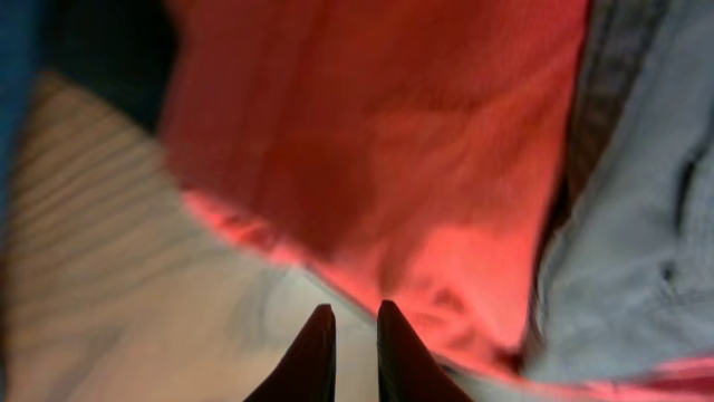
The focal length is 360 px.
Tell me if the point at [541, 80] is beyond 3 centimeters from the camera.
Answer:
Yes
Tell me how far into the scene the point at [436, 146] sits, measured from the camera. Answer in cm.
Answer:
9.1
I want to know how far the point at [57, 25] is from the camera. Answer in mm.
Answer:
85
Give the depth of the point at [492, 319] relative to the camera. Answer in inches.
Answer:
4.8
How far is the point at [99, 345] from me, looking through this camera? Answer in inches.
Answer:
5.9
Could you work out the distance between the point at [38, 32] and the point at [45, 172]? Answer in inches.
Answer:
1.6
